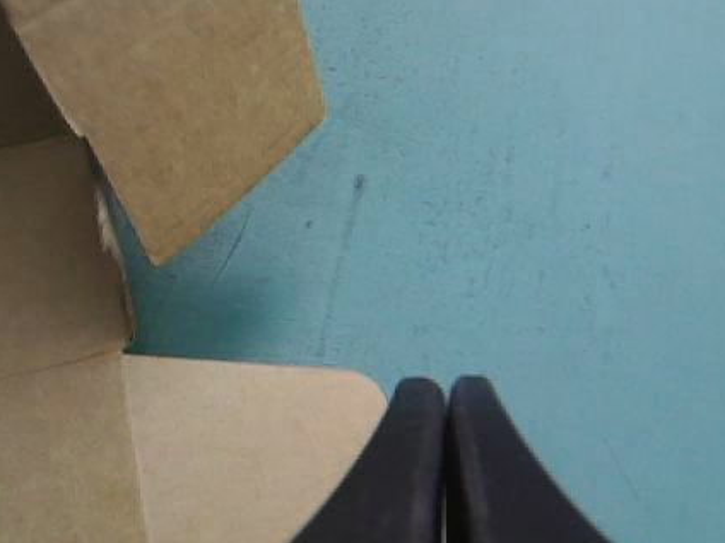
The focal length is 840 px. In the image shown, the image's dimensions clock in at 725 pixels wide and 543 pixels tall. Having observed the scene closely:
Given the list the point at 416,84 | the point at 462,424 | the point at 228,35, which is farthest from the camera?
the point at 416,84

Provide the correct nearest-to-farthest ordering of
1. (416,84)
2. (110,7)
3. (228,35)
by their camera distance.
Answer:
1. (110,7)
2. (228,35)
3. (416,84)

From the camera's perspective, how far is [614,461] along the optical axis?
0.42 meters

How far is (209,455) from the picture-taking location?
394mm

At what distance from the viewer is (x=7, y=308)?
40.0 cm

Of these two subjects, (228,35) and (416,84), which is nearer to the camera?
(228,35)

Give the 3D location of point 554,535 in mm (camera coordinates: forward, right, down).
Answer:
(80, 18, 25)

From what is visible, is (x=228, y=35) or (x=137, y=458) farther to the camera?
(x=137, y=458)

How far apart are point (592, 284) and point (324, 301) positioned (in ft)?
0.49

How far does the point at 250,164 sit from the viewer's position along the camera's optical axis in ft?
1.03

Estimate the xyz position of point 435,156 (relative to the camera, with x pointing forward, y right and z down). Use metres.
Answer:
(0.477, 0.041, -0.066)

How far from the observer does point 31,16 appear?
0.692 feet

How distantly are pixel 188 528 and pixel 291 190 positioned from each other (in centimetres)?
17.4

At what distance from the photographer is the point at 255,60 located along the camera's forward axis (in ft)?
0.94

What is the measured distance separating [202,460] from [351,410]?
71mm

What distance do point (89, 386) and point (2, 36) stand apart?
15.5cm

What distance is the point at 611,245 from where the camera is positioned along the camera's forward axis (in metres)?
0.47

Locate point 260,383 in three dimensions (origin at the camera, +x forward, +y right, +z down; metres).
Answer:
(0.410, -0.048, 0.053)

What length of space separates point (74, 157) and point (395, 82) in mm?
182

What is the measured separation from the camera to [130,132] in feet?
0.84

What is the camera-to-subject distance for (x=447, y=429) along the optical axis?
10.3 centimetres

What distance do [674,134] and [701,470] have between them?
0.672 feet

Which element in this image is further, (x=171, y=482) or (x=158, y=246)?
(x=171, y=482)
